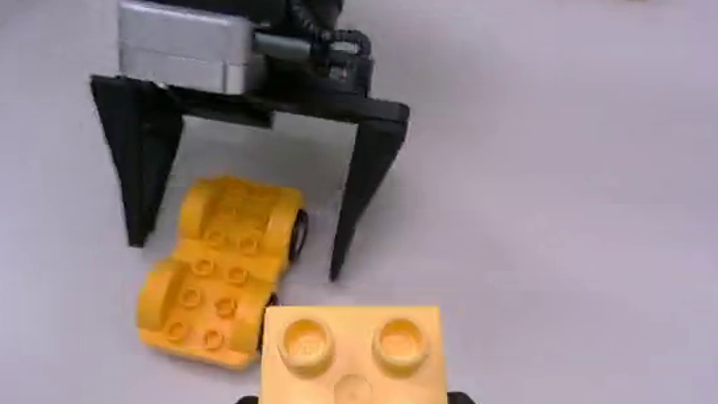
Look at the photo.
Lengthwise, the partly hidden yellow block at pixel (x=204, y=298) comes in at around 9.0 centimetres.
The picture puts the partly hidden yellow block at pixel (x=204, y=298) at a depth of 23.4 centimetres.
